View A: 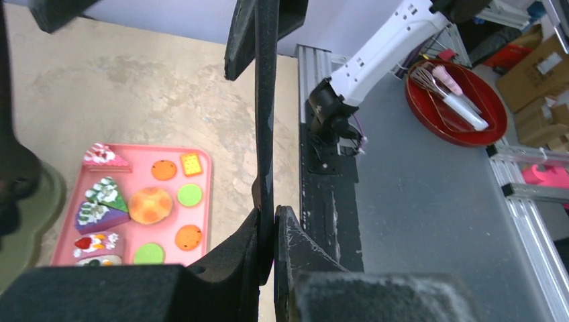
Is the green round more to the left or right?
left
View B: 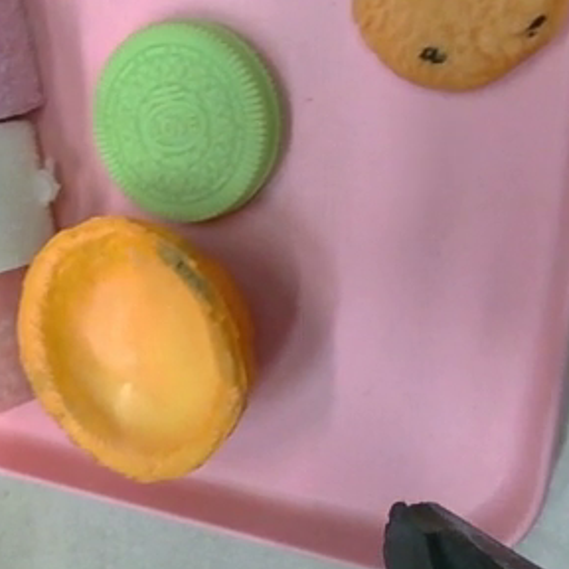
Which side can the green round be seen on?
left
